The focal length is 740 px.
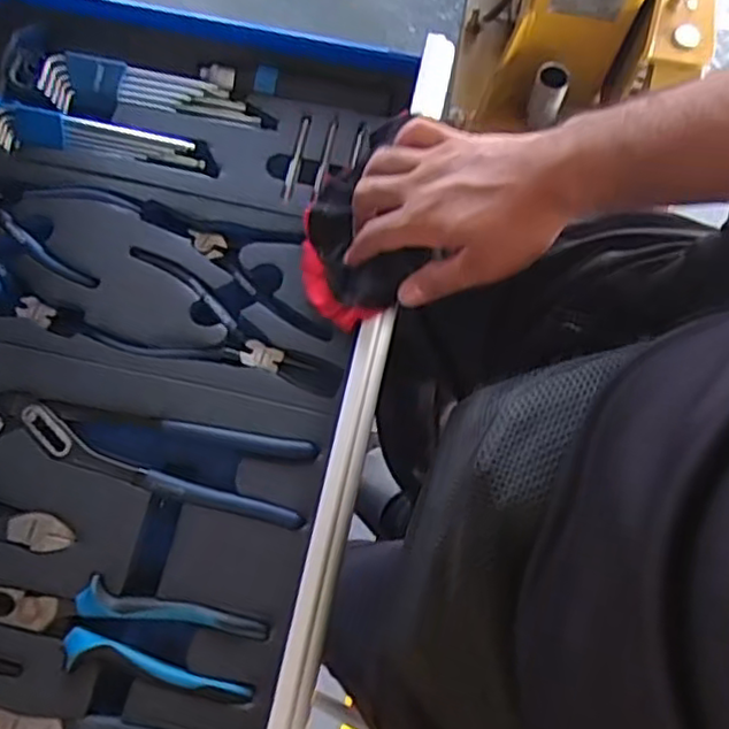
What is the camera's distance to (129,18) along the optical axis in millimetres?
620

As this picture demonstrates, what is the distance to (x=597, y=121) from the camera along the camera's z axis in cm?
41.8

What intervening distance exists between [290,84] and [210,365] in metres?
0.247

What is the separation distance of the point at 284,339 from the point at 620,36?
41.73 inches

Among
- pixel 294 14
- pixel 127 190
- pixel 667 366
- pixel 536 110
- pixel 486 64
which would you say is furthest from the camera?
pixel 294 14

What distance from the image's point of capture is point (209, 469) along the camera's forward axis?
509 millimetres

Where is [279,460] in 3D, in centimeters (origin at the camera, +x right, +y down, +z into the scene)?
(-5.8, 6.6, 51.0)

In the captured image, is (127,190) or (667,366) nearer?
(667,366)

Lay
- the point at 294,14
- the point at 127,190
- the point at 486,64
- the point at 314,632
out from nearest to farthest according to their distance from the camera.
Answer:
the point at 314,632 < the point at 127,190 < the point at 486,64 < the point at 294,14

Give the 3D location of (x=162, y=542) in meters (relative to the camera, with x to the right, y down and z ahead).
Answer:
(-0.140, 0.123, 0.512)

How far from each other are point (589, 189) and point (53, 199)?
400mm

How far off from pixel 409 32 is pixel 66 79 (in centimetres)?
111.0

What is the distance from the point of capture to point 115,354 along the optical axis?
53.3 cm

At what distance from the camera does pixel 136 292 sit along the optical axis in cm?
54.9

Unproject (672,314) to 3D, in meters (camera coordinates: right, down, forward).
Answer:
(0.178, -0.029, 0.429)

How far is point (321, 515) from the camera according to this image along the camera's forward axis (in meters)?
0.501

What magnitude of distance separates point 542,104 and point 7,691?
1.232 metres

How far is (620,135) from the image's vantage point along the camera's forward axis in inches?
15.85

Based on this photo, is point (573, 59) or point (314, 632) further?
point (573, 59)

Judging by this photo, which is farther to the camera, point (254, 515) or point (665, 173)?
point (254, 515)

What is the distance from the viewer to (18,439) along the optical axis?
1.694 ft

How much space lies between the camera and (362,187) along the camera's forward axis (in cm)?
49.9

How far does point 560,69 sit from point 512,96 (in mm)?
124
